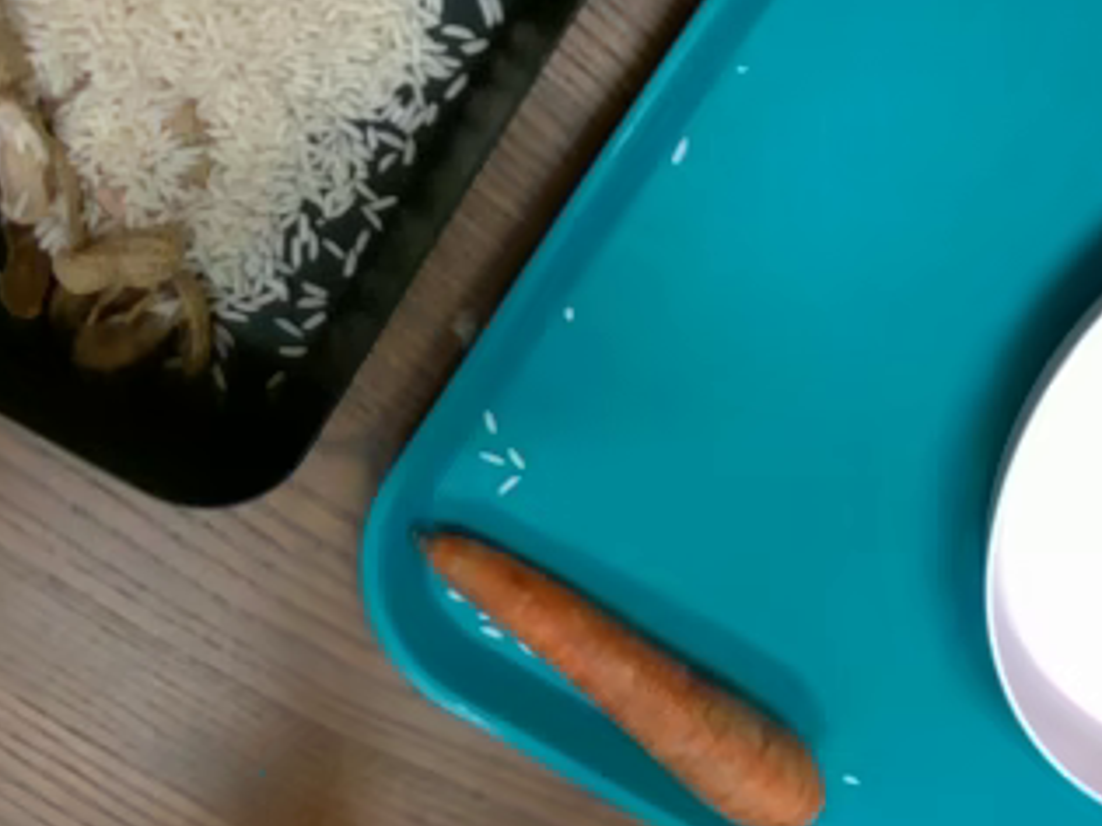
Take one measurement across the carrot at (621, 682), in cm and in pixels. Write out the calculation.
Actual size ≈ 12.5 cm
Edge pixels: (424, 551), (817, 814)
Size in the image = √((817 − 424)² + (814 − 551)²) = 473 px
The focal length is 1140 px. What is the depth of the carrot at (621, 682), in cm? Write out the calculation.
Distance = focal length × actual size / size in the image = 1140 × 12.5 / 473 = 30.1 cm
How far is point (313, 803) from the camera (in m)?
0.324
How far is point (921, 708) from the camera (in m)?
0.315
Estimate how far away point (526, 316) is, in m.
0.265
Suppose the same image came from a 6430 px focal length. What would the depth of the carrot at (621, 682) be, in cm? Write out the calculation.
Distance = focal length × actual size / size in the image = 6430 × 12.5 / 473 = 169.9 cm
